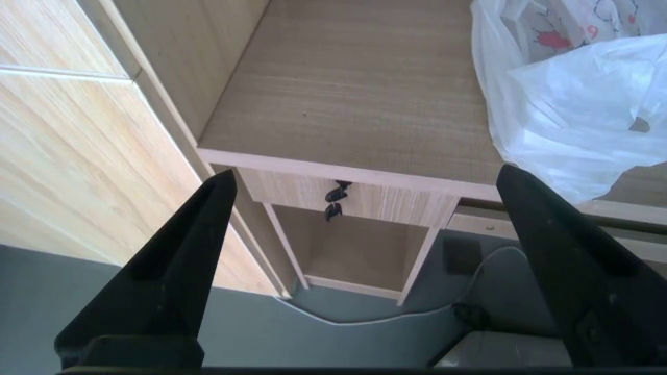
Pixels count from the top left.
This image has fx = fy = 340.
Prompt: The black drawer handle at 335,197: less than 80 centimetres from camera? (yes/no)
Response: Yes.

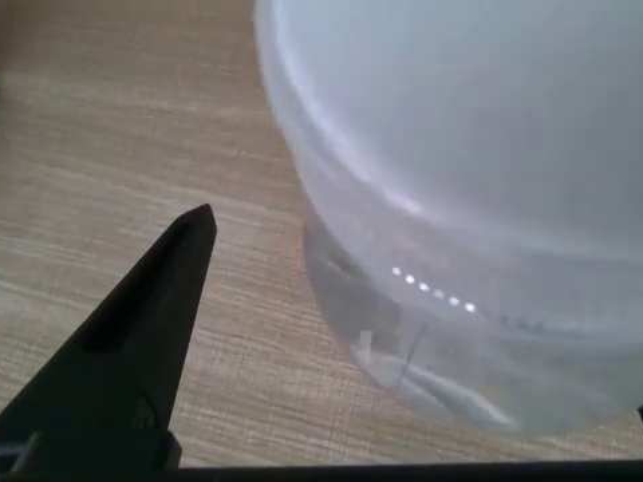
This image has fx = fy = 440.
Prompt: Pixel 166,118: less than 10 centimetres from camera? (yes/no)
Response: No.

